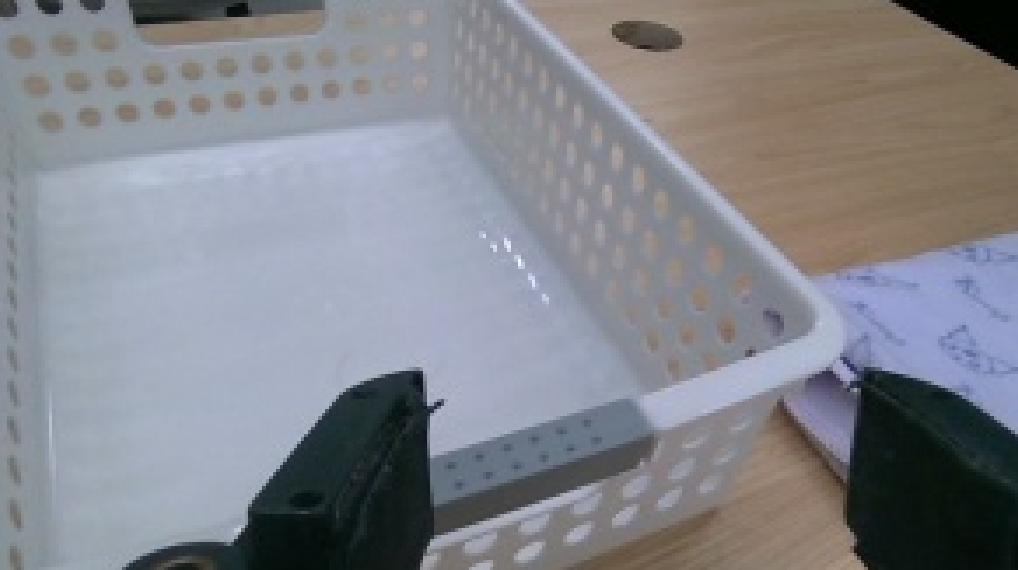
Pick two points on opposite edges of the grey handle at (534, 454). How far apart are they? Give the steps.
Real span ~ 1.4 cm
Endpoints: (526, 429), (549, 495)
Span in pixels = sqrt((549 - 526)**2 + (495 - 429)**2) = 70 px
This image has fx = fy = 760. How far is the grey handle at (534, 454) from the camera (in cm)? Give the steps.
Depth = focal length * real span / span in pixels = 760 * 1.4 / 70 = 15.2 cm
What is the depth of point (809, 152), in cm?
42.2
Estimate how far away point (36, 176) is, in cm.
32.6
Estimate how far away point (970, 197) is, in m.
0.41
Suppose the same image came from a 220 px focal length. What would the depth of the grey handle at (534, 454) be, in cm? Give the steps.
Depth = focal length * real span / span in pixels = 220 * 1.4 / 70 = 4.4 cm
